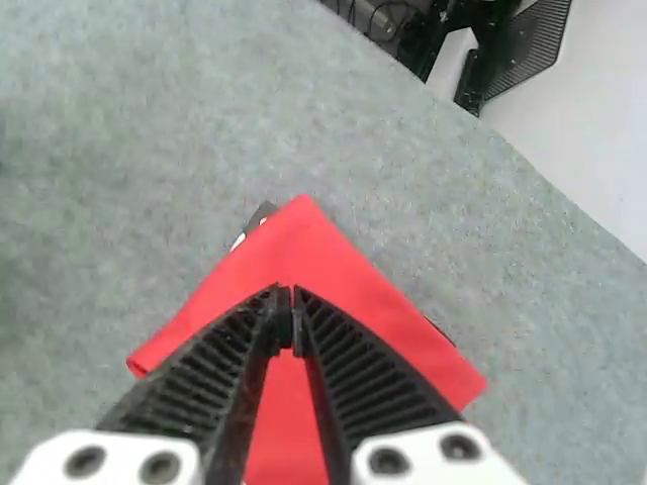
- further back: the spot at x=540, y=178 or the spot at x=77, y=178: the spot at x=540, y=178
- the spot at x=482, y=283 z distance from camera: 0.397 metres
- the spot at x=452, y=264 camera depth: 0.389 metres
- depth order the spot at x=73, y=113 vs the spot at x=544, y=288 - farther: the spot at x=544, y=288
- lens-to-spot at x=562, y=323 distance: 0.422 metres
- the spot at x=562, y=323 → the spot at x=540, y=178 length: 0.137 metres
